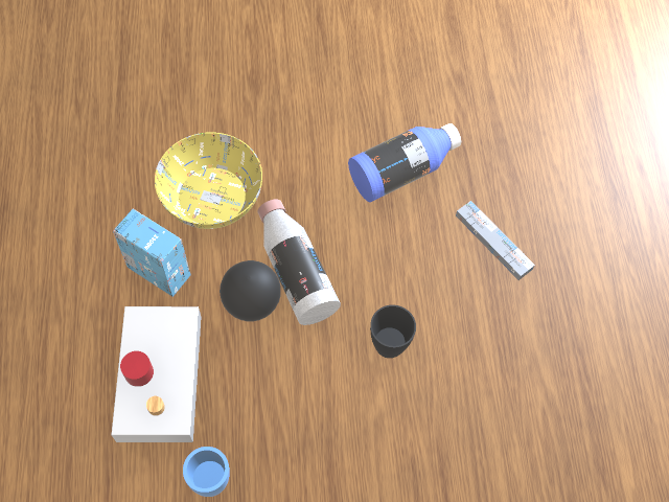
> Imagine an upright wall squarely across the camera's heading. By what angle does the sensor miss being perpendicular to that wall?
27°
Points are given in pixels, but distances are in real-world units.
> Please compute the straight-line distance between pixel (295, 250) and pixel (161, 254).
15 cm
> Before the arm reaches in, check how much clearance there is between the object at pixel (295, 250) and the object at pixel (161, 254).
9 cm
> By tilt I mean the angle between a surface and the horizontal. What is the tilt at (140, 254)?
89°
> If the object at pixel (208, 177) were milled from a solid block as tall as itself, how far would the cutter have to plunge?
4 cm
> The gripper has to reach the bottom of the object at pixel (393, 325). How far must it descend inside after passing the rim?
5 cm
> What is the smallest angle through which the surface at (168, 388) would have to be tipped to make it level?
0°
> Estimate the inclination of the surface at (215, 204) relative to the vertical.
90°
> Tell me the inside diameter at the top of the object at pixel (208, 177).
12 cm
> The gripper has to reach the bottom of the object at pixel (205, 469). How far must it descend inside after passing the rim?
3 cm
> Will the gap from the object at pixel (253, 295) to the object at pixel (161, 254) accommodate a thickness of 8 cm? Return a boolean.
false
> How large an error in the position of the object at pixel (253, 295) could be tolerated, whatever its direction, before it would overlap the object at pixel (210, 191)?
5 cm
